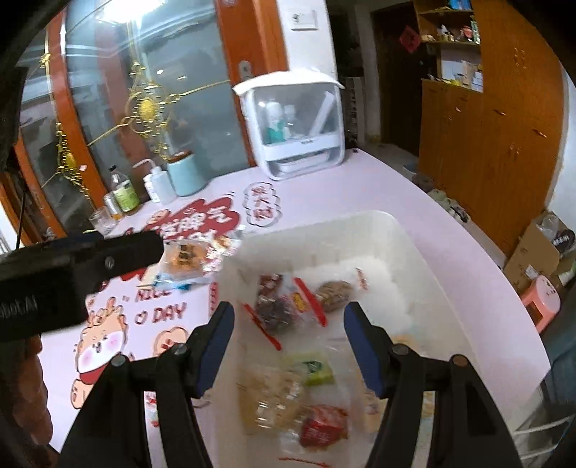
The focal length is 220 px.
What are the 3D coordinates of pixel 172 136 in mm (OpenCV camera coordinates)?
(-414, -395, 632)

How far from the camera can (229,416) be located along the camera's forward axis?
16.2cm

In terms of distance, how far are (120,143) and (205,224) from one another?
53.7 centimetres

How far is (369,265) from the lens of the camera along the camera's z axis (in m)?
0.35

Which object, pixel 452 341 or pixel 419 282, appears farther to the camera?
pixel 419 282

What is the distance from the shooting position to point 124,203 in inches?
24.50

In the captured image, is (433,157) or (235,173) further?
(433,157)

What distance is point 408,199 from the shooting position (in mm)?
475

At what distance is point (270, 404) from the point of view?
187mm

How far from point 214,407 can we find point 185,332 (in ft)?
0.62

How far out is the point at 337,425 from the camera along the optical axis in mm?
157

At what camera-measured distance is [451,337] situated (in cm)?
17.1

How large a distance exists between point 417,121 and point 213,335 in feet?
10.08

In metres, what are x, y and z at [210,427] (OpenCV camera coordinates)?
(-0.098, 0.225, 0.195)

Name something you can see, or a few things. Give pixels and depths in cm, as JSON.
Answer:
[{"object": "white plastic bin", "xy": [360, 223], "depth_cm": 31.6}]

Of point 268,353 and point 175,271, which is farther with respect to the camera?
point 175,271

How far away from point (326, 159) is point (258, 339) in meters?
0.55

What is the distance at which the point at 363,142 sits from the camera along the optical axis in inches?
116.47
